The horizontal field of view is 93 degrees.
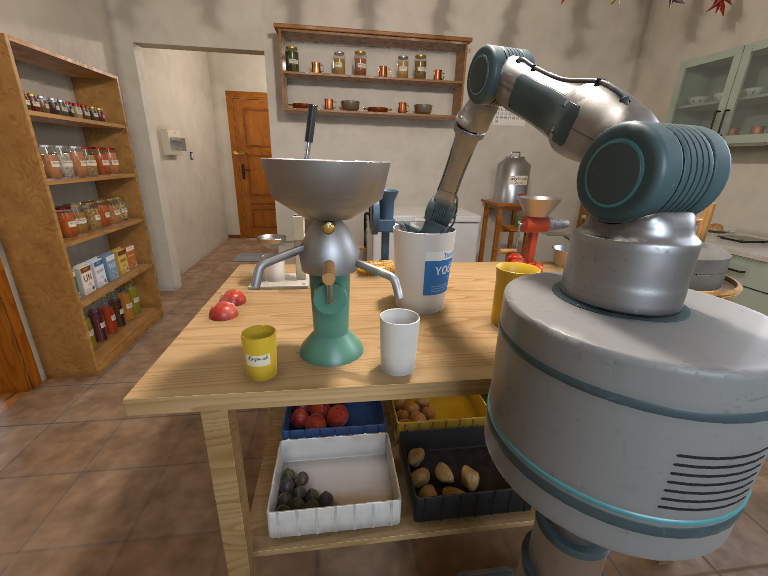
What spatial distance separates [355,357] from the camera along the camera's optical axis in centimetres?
81.0

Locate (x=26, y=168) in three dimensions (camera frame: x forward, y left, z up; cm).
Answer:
(175.6, 173.4, 58.0)

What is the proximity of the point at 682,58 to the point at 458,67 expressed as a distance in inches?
71.35

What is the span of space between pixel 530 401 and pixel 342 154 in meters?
3.220

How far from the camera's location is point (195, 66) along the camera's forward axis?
4564 mm

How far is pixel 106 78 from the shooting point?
2.381 m

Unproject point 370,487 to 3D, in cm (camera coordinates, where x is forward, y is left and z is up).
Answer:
(119.2, 4.4, -65.7)

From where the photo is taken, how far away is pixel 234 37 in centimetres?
292.1

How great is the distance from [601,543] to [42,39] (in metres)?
3.367

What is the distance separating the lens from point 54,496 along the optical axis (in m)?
1.404

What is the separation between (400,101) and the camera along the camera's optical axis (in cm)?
324.0

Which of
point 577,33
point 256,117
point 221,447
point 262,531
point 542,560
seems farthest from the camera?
point 256,117

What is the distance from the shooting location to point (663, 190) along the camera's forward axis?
0.413 metres

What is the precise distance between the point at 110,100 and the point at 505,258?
3.549 metres

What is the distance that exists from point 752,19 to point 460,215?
2.313m

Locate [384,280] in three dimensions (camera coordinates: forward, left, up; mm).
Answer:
(1350, -2, 28)

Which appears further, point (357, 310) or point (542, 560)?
point (357, 310)

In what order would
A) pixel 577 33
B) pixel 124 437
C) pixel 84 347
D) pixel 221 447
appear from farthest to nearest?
pixel 577 33, pixel 84 347, pixel 124 437, pixel 221 447

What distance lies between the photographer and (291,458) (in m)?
1.281

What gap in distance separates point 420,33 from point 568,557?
3607 mm

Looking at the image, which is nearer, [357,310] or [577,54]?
[357,310]

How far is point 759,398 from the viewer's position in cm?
35.5

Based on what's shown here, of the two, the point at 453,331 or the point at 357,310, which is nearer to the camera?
the point at 453,331
